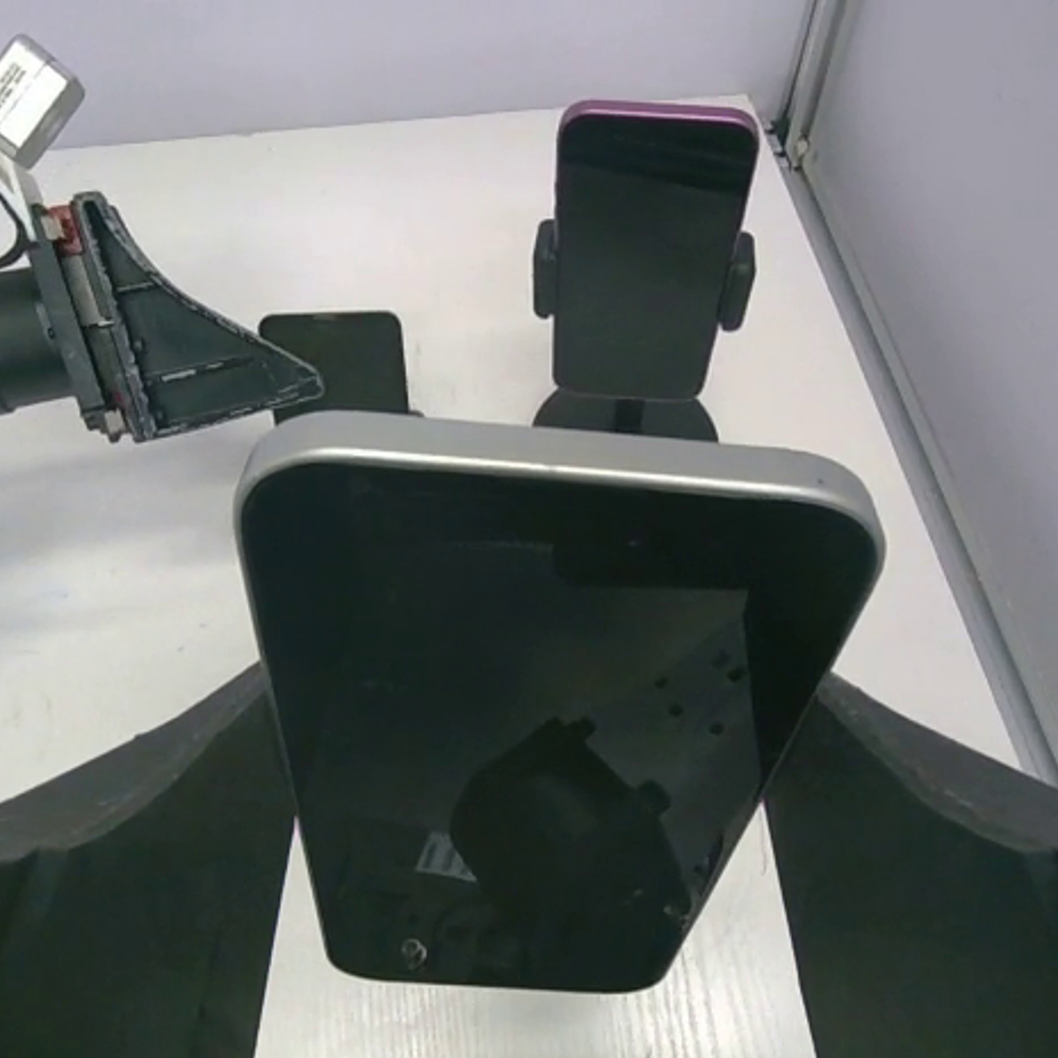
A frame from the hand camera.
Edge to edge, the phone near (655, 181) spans seven centimetres.
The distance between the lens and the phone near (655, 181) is thirty-two centimetres.
